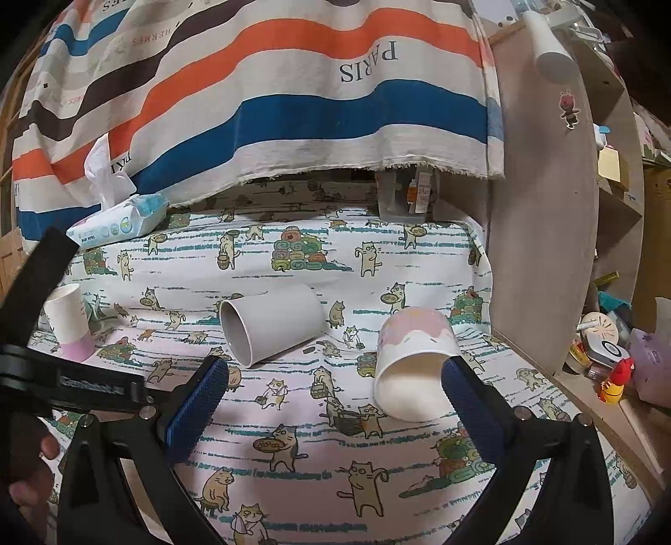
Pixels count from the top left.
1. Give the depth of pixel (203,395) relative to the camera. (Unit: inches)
3.2 inches.
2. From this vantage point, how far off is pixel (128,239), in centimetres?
32.1 centimetres.
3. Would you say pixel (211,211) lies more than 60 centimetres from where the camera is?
Nope.
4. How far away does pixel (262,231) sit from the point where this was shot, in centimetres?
34.1 centimetres.
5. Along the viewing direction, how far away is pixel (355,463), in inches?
6.5 inches.
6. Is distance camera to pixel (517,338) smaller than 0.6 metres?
Yep.
